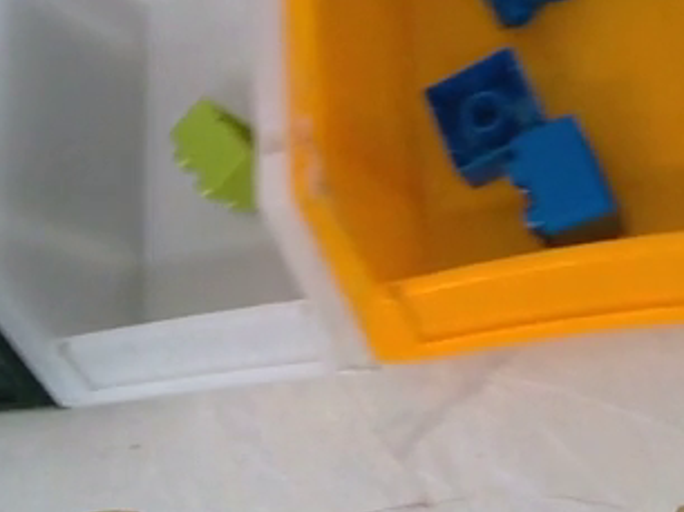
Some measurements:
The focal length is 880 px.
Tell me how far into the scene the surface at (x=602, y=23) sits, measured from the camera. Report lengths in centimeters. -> 28.0 cm
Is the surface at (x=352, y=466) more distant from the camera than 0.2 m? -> Yes
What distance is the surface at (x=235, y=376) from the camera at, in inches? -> 11.1 in
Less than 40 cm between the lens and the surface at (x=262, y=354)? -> Yes
